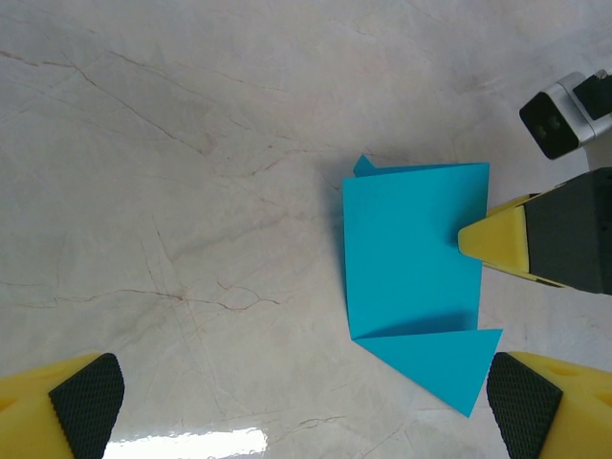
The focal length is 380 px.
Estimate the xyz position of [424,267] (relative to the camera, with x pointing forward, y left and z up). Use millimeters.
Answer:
(229, -75, -22)

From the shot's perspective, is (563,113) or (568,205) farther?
(563,113)

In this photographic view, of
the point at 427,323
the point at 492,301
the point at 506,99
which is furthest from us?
the point at 506,99

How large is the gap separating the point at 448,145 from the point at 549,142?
6.8 cm

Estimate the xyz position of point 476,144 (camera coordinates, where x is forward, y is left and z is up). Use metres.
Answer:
(0.318, -0.150, 0.073)

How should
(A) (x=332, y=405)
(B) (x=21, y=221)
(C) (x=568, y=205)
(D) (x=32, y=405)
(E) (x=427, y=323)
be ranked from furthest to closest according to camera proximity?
(E) (x=427, y=323) → (A) (x=332, y=405) → (C) (x=568, y=205) → (B) (x=21, y=221) → (D) (x=32, y=405)

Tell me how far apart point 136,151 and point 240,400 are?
124 millimetres

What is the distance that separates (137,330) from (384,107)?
202 millimetres

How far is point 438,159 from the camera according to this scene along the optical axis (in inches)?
11.23

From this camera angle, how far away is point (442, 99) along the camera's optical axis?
293mm

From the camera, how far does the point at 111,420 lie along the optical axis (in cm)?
8.9

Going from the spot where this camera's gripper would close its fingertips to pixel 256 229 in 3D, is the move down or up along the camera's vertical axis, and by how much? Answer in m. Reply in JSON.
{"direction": "up", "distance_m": 0.036}

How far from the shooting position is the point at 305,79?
0.706 ft

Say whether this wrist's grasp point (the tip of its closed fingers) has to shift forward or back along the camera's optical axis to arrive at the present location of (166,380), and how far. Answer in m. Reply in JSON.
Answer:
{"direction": "forward", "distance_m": 0.068}

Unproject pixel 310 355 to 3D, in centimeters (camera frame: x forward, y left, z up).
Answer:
(20.5, -0.5, -6.8)

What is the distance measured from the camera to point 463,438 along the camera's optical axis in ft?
0.924

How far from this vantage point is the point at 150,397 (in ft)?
0.514

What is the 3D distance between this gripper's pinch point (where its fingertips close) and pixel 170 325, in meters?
0.091

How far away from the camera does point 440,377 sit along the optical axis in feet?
0.812

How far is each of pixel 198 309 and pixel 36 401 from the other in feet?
0.342

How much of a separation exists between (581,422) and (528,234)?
150mm

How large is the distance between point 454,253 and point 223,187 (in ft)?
0.478

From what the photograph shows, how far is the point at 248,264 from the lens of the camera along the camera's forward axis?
187mm

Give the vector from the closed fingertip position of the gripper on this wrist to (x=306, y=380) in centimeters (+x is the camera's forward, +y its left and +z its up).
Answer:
(11.0, -0.2, -4.6)

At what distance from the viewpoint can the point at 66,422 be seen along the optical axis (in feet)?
0.239

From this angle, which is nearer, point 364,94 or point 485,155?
point 364,94

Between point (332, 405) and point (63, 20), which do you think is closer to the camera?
point (63, 20)
